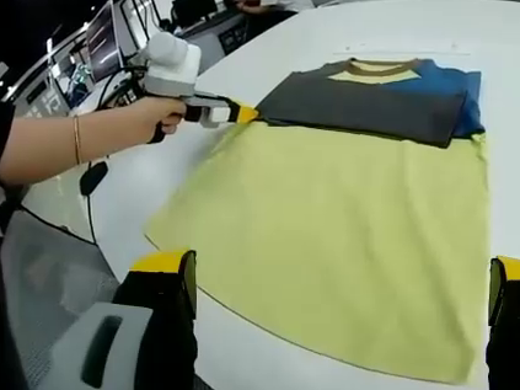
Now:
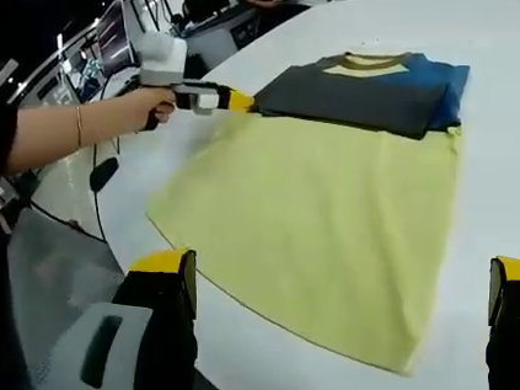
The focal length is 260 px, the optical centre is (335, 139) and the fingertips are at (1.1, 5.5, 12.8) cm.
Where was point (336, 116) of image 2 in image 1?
[352, 125]
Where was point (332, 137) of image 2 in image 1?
[349, 146]
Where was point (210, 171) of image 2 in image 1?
[214, 179]
